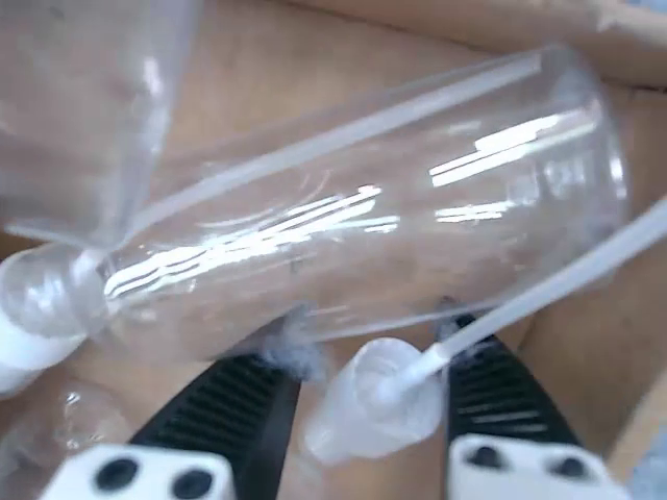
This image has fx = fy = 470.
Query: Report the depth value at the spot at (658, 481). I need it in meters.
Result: Approximately 0.136 meters.
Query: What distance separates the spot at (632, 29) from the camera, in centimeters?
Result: Approximately 8.4 centimeters.
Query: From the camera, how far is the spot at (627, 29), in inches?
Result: Approximately 3.3 inches.
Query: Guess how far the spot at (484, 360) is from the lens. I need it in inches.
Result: Approximately 4.1 inches.
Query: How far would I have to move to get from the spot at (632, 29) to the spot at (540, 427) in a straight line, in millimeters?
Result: Approximately 73 millimeters.
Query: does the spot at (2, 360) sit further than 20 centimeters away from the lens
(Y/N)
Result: N.
